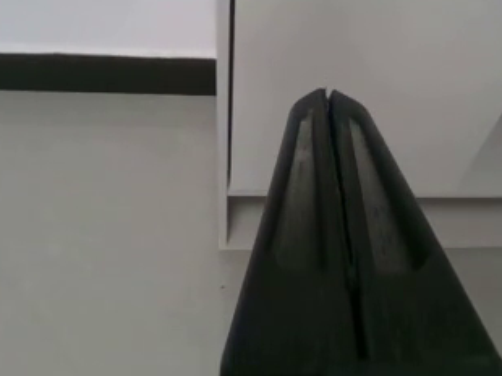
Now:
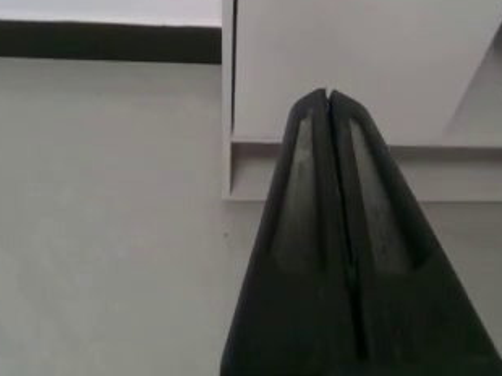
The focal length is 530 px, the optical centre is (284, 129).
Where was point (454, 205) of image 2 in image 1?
[470, 250]
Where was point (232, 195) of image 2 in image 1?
[229, 244]
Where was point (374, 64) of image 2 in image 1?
[384, 118]
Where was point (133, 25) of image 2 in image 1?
[123, 56]
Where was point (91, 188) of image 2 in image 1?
[77, 236]
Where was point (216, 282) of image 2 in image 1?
[210, 342]
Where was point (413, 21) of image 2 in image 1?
[428, 76]
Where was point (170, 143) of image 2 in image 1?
[163, 184]
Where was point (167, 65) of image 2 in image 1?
[160, 98]
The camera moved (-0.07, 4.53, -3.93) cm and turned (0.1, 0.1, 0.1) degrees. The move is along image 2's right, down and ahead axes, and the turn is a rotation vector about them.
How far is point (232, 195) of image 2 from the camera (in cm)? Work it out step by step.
Match in image 1: (229, 244)
Lens distortion: small
Without the rotation = (229, 244) rotated by (-0.1, -0.1, -0.1) degrees = (228, 245)
Parallax in y = 245 - 195 = 50 px
Pixels from centre = 245 - 129 = 116 px
Depth = (focal length · move down - pixels from centre · move ahead) / parallax = (530 · 4.53 - 116 · (-3.93)) / 50 = (2400.9 - (-455.88)) / 50 = 2856.78 / 50 = 57.1 cm
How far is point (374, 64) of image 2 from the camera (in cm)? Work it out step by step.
Match in image 1: (384, 118)
Lens distortion: small
Without the rotation = (384, 118) rotated by (-0.1, -0.1, -0.1) degrees = (383, 119)
Parallax in y = 119 - 64 = 55 px
Pixels from centre = 119 - 129 = -10 px
Depth = (focal length · move down - pixels from centre · move ahead) / parallax = (530 · 4.53 - (-10) · (-3.93)) / 55 = (2400.9 - 39.3) / 55 = 2361.6 / 55 = 42.9 cm
